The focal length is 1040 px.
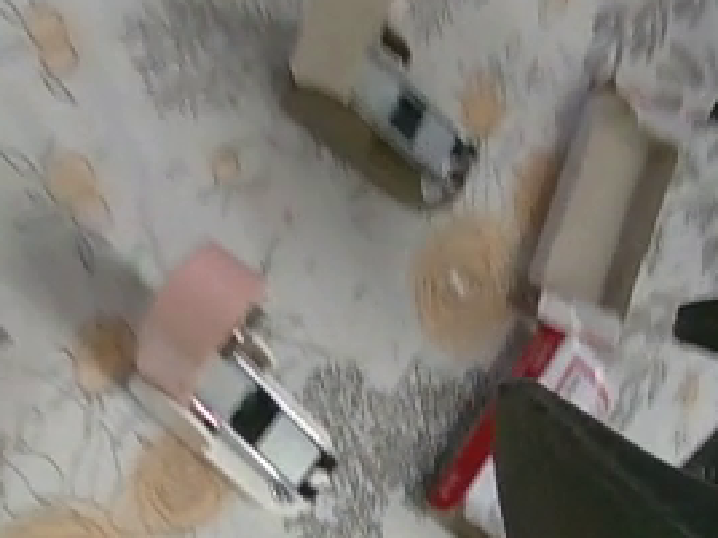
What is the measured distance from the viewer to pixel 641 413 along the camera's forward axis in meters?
0.37

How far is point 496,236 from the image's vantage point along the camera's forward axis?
1.074 feet

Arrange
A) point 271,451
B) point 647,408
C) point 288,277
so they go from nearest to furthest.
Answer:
point 271,451 → point 288,277 → point 647,408

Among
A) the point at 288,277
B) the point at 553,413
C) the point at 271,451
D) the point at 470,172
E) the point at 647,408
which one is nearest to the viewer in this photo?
the point at 553,413

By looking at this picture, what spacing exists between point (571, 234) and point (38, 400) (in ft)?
0.59

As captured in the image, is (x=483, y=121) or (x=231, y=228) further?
(x=483, y=121)

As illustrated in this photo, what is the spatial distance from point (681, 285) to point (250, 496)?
7.14 inches

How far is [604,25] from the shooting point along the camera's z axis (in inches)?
13.79

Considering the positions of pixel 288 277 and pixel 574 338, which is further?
pixel 574 338

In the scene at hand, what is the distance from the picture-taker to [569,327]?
1.086 feet

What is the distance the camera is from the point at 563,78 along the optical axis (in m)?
0.34

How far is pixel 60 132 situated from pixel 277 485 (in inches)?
4.10

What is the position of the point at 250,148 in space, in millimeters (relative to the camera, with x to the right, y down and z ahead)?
(-29, -32, 276)

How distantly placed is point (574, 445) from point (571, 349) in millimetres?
209

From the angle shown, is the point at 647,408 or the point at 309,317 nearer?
the point at 309,317

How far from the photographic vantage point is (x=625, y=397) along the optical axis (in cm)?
36.3

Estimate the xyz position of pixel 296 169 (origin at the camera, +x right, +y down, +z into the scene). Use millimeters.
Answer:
(-18, -27, 284)

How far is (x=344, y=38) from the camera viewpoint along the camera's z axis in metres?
0.23

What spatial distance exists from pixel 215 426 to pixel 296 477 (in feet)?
0.09

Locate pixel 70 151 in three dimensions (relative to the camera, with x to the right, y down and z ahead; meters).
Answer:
(-0.070, -0.029, 0.247)

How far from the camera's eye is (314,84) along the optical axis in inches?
10.30

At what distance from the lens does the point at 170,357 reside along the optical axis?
204mm

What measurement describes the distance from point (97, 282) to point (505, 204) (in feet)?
0.44
